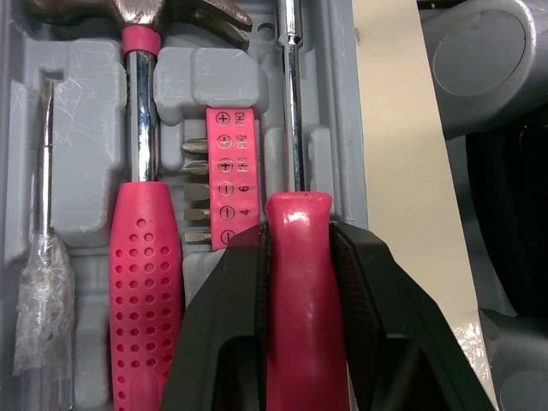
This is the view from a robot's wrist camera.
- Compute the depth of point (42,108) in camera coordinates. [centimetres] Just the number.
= 10.8
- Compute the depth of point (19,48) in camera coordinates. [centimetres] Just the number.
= 10.7
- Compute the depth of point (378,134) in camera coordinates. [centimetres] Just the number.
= 12.6
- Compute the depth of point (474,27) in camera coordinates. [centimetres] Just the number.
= 21.6
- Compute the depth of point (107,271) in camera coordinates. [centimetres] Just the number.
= 10.6
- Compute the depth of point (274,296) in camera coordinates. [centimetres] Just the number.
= 8.5
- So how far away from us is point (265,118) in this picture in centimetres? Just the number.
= 11.5
